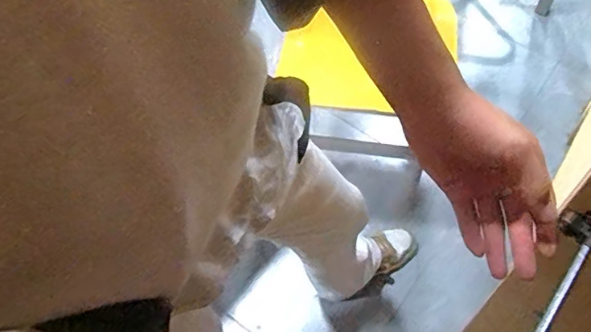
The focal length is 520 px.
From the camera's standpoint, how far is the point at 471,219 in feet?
1.231

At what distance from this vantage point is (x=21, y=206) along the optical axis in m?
0.249

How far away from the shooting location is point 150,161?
0.268 metres

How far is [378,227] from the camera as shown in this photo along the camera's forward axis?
1216mm

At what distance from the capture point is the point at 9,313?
30.6 centimetres

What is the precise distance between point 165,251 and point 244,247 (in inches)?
7.62

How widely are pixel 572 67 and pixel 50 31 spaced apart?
1.621m

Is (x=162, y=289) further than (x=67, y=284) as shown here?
Yes

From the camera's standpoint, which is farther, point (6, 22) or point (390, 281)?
point (390, 281)

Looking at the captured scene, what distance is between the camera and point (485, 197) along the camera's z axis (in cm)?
37.8

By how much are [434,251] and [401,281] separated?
0.109m

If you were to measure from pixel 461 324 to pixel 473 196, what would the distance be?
0.863 meters

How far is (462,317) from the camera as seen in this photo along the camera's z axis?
1145 millimetres

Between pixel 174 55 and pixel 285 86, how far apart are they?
0.898 feet

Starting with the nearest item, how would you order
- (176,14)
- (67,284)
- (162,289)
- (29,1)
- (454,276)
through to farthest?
1. (29,1)
2. (176,14)
3. (67,284)
4. (162,289)
5. (454,276)

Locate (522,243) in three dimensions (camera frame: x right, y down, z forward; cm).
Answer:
(16.0, 5.5, 34.9)

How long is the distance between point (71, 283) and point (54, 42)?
15.1 cm

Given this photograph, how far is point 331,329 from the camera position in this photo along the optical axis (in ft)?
3.922

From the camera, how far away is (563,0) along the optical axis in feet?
5.175

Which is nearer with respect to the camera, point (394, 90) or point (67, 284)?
point (67, 284)

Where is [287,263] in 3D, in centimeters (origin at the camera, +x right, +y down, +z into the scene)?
(-1.3, 23.1, 127.6)

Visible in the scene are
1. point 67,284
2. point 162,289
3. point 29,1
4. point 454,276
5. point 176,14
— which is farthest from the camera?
point 454,276

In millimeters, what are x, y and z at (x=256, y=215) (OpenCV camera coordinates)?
(-35, 46, 512)
